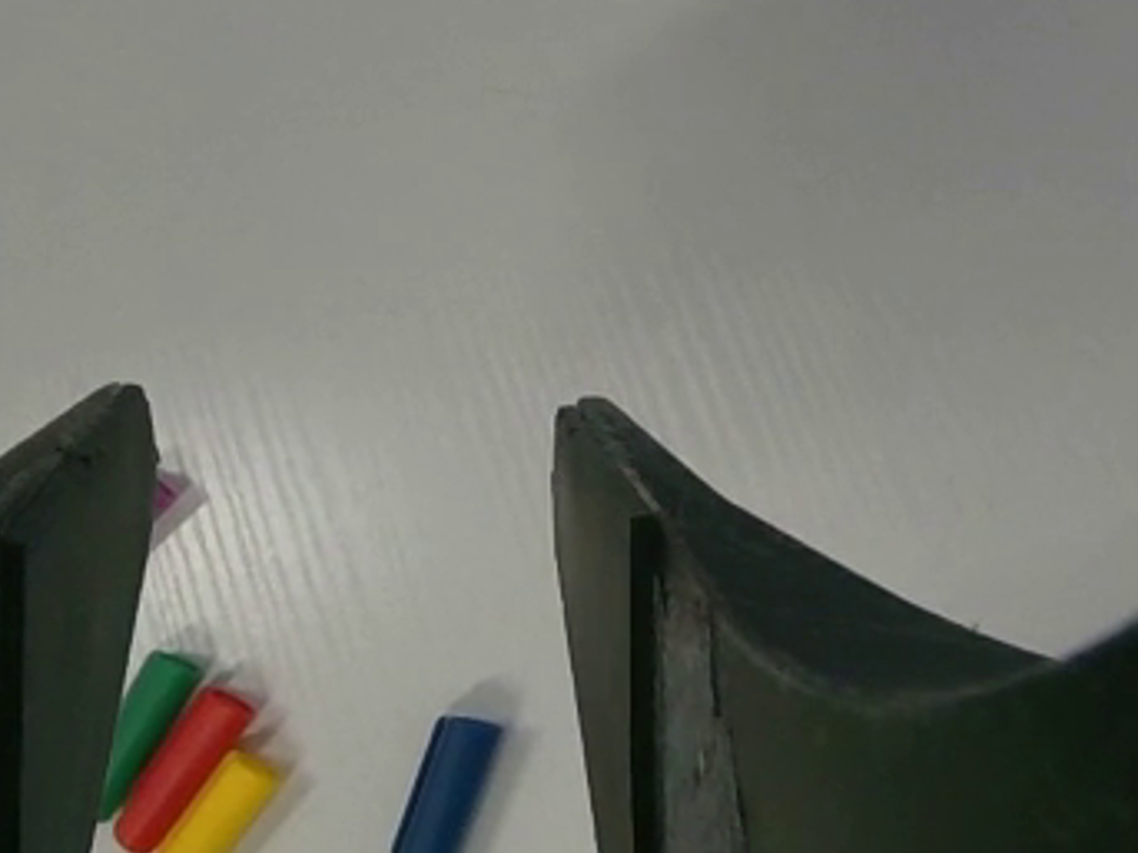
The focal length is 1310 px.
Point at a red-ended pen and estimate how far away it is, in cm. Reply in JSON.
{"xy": [213, 725], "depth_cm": 28.7}
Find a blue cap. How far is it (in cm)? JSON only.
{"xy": [456, 768], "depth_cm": 26.3}
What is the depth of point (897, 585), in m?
0.245
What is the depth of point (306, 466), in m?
0.301
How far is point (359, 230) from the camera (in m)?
0.309
